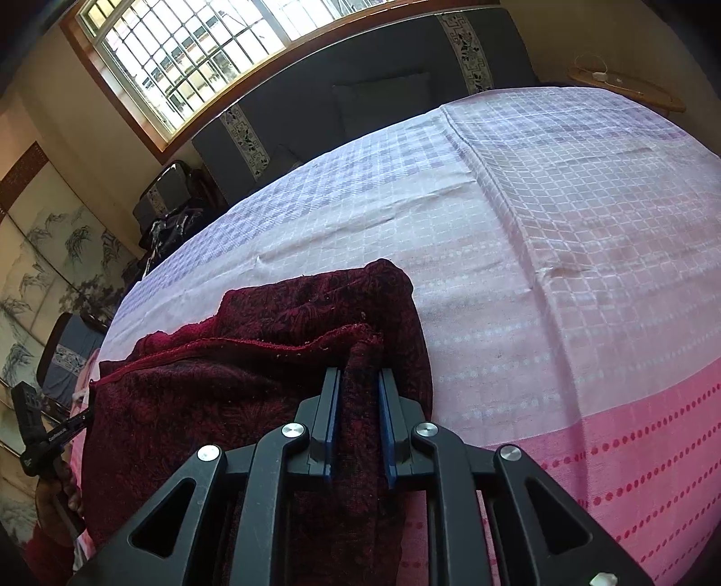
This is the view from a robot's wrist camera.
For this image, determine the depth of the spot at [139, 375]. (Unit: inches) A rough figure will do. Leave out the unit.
5
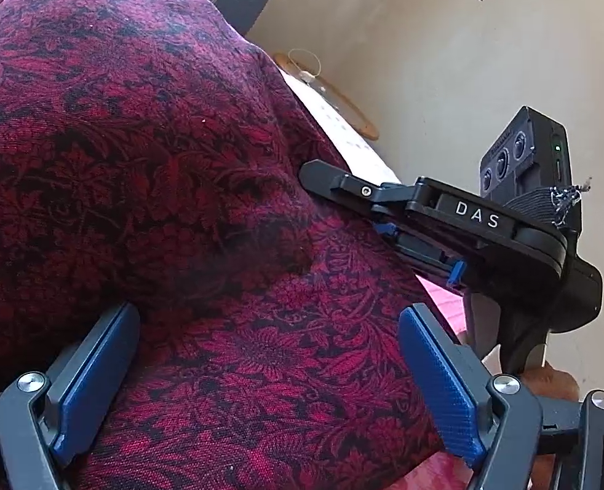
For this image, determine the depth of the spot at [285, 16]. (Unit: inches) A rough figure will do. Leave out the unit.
60
